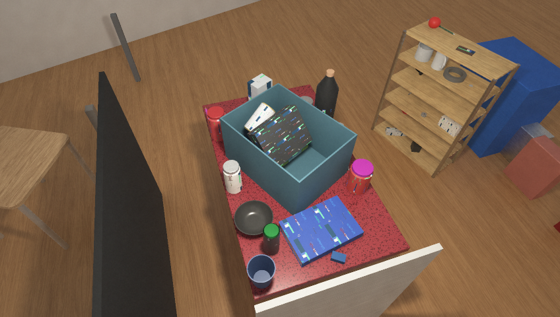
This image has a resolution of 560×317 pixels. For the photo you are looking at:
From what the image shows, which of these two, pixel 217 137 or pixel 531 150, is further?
pixel 531 150

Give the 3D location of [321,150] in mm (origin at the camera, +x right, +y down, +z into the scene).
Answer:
(174, -32, 1362)

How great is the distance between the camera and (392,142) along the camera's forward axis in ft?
7.471

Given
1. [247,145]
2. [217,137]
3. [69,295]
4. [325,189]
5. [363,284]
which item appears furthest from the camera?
[69,295]

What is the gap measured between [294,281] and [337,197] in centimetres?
33.9

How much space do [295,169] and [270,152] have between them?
17.8cm

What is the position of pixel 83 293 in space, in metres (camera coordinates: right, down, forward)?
(-0.965, 0.663, 1.612)

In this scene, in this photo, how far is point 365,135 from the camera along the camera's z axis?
233.4 cm

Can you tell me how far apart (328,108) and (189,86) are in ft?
5.412

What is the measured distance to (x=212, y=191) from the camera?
2007 mm

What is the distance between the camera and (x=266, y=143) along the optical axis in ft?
3.874

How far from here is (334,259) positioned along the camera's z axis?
107.8 cm

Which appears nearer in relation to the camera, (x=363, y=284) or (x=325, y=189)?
(x=363, y=284)

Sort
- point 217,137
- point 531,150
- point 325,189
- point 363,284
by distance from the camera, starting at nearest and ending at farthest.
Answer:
point 363,284
point 325,189
point 217,137
point 531,150

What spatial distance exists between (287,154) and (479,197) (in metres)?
1.451

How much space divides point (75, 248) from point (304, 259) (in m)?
1.376

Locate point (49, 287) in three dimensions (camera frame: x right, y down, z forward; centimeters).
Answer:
(-114.1, 64.0, 162.7)

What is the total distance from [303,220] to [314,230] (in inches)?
1.94

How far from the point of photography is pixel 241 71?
2.780 meters

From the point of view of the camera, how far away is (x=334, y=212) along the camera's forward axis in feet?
3.825

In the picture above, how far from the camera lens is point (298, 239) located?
43.27 inches

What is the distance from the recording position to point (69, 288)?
63.95 inches
